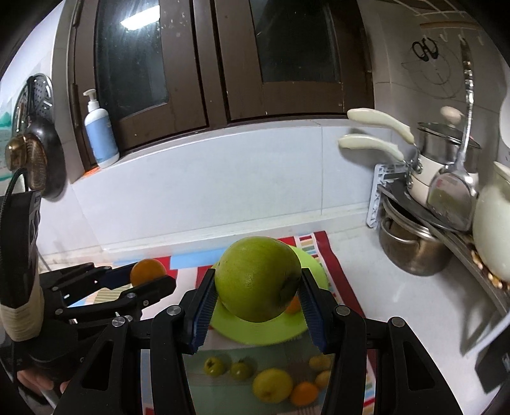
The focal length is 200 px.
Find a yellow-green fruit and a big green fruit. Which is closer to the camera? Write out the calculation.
Yellow-green fruit: pixel (273, 385), depth ≈ 16.0 cm
Big green fruit: pixel (257, 274), depth ≈ 9.0 cm
Depths: 9.0 < 16.0
Answer: big green fruit
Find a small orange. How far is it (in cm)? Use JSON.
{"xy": [147, 270], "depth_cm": 15.1}
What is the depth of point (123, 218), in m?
0.384
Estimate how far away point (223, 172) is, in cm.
36.3
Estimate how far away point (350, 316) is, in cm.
6.8
